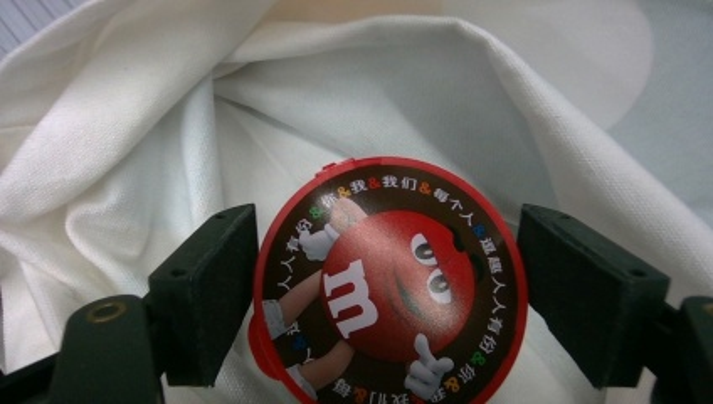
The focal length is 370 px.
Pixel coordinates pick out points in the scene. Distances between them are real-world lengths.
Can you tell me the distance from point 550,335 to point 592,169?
0.08m

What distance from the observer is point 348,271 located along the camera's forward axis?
83 millimetres

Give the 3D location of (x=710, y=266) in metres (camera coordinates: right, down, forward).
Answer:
(0.096, 0.018, 0.098)

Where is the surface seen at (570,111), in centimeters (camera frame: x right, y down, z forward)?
(6.3, -2.6, 10.6)

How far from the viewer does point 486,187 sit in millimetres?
146

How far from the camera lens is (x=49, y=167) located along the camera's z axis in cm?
11.2

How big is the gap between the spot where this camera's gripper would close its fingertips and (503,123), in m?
0.06

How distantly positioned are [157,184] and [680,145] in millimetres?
200

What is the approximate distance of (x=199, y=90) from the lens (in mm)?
133

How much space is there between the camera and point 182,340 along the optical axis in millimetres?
64

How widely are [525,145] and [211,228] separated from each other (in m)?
0.10

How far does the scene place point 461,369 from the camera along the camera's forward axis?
78 mm

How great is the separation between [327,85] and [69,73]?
0.287ft

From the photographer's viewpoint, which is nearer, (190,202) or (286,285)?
(286,285)

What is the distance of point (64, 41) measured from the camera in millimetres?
109

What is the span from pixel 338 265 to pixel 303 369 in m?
0.02

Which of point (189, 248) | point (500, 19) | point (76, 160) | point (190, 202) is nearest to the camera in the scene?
point (189, 248)

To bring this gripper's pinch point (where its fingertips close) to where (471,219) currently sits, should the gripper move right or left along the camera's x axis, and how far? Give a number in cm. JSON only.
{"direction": "right", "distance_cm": 1.9}

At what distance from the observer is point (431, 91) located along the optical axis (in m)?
0.14

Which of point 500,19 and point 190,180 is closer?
point 190,180

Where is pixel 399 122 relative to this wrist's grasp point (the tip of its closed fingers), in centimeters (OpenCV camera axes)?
(0.9, -4.0, 4.0)

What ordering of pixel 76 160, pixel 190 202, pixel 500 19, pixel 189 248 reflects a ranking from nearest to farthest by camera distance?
pixel 189 248, pixel 76 160, pixel 190 202, pixel 500 19

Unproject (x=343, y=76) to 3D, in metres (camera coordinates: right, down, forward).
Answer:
(-0.005, -0.050, 0.147)

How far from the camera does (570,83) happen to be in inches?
6.19

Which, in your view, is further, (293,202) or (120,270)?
(120,270)

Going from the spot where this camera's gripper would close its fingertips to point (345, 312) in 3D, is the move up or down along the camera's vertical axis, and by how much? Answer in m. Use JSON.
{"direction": "down", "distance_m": 0.018}

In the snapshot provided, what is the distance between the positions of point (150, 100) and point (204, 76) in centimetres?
2.1
